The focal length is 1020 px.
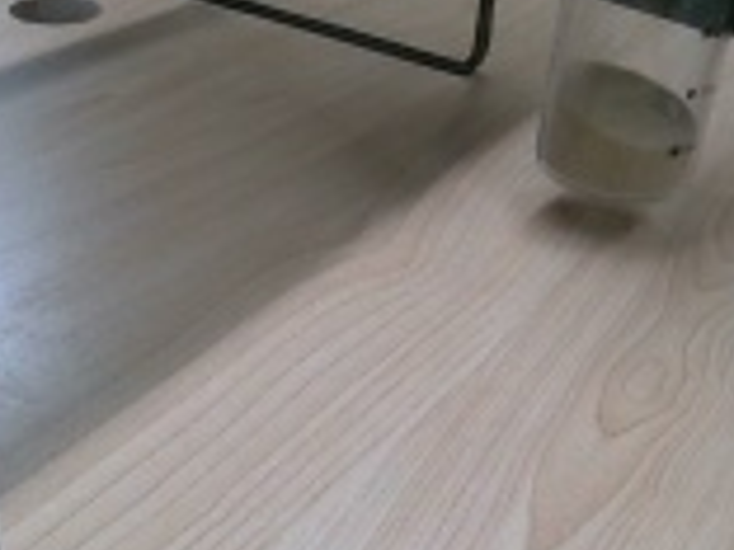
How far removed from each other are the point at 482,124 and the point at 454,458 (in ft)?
1.00

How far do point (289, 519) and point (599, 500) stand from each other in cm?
10.9

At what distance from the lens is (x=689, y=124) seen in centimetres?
49.1

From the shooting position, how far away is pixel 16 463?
344mm

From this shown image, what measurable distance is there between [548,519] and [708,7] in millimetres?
253

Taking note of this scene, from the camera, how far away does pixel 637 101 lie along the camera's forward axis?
1.573 feet

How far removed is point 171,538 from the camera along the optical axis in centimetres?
32.0

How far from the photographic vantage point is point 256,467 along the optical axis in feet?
1.16

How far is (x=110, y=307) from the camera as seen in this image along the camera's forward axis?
0.43 meters

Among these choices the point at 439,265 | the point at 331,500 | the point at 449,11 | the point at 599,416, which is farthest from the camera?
the point at 449,11

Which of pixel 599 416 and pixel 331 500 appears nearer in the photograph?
pixel 331 500

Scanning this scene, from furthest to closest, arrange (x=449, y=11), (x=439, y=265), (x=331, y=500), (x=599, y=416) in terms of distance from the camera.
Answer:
(x=449, y=11), (x=439, y=265), (x=599, y=416), (x=331, y=500)

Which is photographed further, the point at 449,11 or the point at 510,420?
the point at 449,11

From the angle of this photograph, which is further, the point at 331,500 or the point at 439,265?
the point at 439,265

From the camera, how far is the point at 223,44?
0.71 meters

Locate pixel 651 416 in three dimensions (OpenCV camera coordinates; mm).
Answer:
(110, 55, 398)

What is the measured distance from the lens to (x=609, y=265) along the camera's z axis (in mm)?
495

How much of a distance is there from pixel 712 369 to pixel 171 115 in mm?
338

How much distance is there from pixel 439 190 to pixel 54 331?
225 millimetres

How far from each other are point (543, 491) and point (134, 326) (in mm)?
178

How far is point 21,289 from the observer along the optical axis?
436 millimetres

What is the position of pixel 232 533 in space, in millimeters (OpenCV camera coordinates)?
(-43, 84, 325)

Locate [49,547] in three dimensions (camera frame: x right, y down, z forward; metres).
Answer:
(-0.099, 0.085, 0.313)
